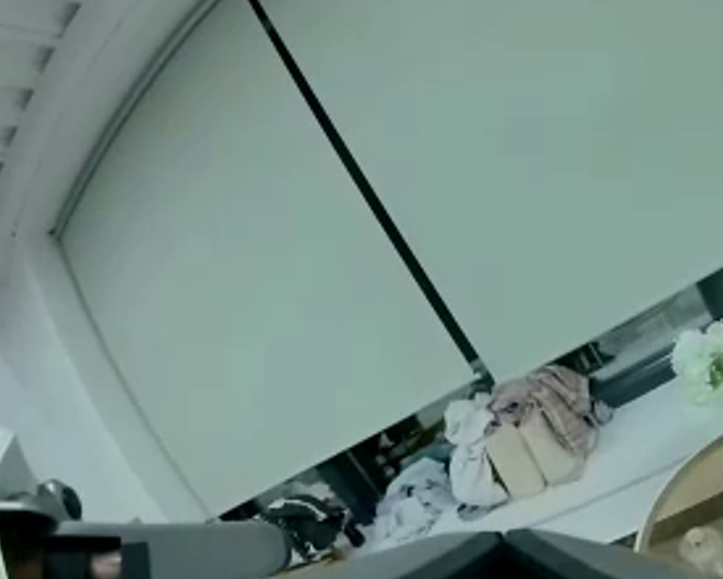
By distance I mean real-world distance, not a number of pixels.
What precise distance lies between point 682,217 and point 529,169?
1.559 feet

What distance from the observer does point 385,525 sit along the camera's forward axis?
135.8cm

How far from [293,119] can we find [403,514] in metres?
1.449

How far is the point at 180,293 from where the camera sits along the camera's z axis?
6.013ft

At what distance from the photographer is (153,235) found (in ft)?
6.121

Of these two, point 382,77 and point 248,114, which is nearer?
point 382,77

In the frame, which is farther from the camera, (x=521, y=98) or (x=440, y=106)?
(x=440, y=106)

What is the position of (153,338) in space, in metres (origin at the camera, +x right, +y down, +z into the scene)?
(-1.027, 0.215, 1.985)

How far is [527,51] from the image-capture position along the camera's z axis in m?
1.035

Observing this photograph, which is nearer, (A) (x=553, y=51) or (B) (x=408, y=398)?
(A) (x=553, y=51)

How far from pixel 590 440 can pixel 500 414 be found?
308mm

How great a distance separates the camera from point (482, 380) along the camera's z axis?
4.190 ft

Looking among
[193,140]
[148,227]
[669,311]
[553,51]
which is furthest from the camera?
[148,227]

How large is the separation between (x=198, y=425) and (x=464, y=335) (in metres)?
1.422

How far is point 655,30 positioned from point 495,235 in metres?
0.795

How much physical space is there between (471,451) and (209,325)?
4.007 feet

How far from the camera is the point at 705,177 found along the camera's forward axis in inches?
32.70

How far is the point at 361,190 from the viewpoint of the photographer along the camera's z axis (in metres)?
1.344

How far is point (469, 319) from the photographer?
123.5 cm

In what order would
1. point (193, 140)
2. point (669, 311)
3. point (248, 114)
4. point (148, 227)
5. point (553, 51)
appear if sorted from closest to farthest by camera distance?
point (553, 51) < point (669, 311) < point (248, 114) < point (193, 140) < point (148, 227)

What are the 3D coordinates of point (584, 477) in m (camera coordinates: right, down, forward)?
(0.613, 0.545, 0.930)

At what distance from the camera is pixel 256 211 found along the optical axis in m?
1.555

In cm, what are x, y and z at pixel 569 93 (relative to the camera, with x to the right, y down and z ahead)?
(55.7, -59.1, 99.4)
